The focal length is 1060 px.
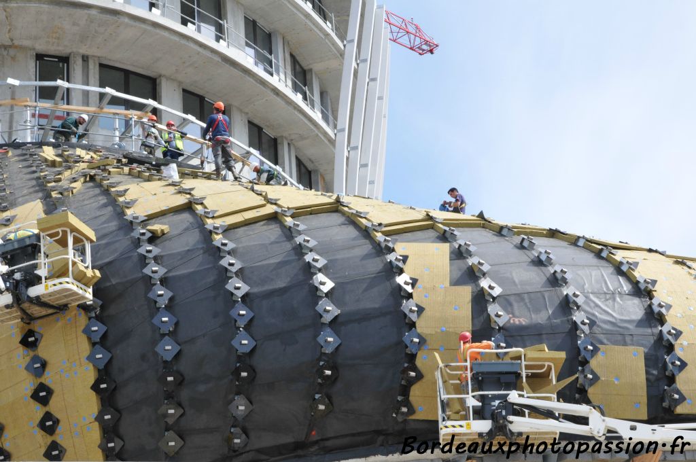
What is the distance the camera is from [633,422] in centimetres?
1627

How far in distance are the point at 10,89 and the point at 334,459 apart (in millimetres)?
24443

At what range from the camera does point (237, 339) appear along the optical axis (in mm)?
19844

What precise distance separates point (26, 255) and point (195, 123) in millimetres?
22974

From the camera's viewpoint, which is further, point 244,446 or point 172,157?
point 172,157

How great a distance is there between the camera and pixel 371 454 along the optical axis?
19672 millimetres

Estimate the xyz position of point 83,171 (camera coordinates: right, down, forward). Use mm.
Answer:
(-6718, -1513, 27016)

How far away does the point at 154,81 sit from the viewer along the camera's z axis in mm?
44219

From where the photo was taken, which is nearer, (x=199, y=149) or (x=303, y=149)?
(x=199, y=149)

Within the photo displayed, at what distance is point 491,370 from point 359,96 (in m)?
33.4

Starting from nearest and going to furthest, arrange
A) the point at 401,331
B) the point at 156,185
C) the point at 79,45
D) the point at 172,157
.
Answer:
the point at 401,331 → the point at 156,185 → the point at 172,157 → the point at 79,45

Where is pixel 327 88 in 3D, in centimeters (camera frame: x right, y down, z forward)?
(-105, -747, 5572)

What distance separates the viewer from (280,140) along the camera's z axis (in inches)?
2008

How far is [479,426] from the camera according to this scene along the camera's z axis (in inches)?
669

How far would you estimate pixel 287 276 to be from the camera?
68.3ft

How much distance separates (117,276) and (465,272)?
6975 millimetres

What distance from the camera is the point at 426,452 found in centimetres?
1941

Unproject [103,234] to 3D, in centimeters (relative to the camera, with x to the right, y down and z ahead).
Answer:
(-520, 7, 2261)

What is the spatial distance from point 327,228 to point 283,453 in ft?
16.5

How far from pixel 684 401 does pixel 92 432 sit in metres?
11.1

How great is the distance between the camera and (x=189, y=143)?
4106cm

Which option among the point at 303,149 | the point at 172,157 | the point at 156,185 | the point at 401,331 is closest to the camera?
the point at 401,331

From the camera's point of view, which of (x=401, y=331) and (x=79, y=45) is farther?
(x=79, y=45)
